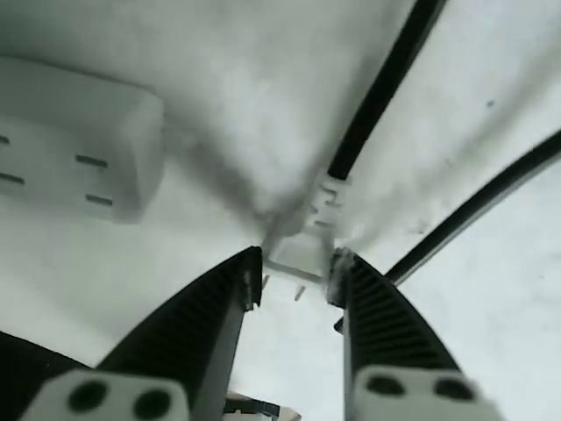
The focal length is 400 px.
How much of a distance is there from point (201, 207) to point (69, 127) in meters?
0.049

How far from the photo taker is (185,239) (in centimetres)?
14.0

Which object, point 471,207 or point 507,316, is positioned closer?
point 471,207

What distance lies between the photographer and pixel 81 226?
143 mm

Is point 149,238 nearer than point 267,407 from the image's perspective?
Yes

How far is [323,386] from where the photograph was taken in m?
0.217

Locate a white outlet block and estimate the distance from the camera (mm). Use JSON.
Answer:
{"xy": [71, 148], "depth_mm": 91}

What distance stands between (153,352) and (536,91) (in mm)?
101

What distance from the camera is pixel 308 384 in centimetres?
21.9

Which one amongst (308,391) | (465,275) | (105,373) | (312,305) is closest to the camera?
(105,373)

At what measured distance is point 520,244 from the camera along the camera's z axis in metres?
0.121

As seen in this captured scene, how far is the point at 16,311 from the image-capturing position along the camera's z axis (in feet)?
0.643

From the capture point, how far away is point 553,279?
13.0 centimetres

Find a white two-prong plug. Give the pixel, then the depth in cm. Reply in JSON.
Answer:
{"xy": [305, 247], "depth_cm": 12.2}

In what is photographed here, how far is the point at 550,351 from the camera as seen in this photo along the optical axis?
0.161 m

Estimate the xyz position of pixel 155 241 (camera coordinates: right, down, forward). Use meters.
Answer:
(-0.043, 0.013, 0.143)

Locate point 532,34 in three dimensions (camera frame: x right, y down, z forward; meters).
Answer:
(0.051, -0.034, 0.079)

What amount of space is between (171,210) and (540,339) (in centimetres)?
14.9
